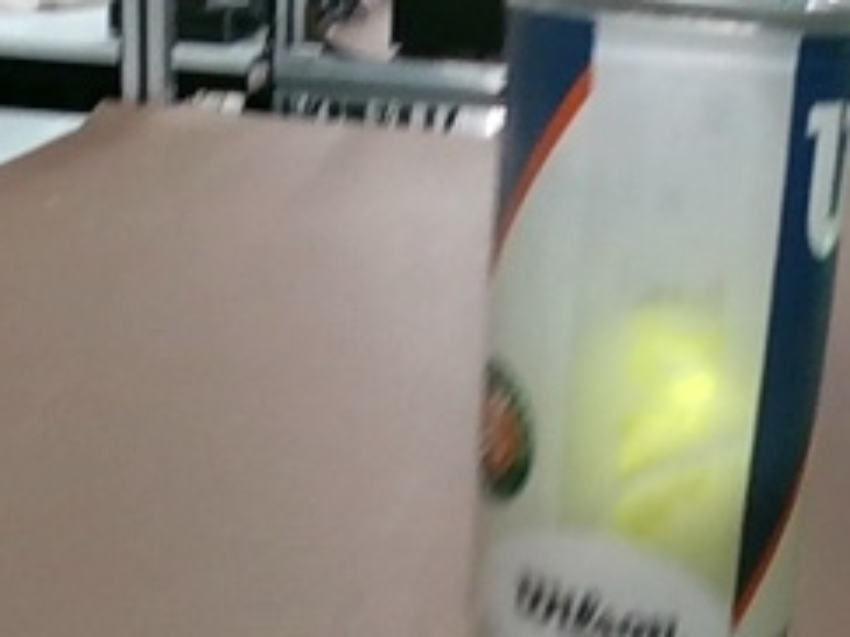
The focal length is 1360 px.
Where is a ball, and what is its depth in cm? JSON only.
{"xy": [634, 425], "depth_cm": 26.6}
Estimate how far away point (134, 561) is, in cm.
46.5
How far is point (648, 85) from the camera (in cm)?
24.7
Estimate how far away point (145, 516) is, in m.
0.50
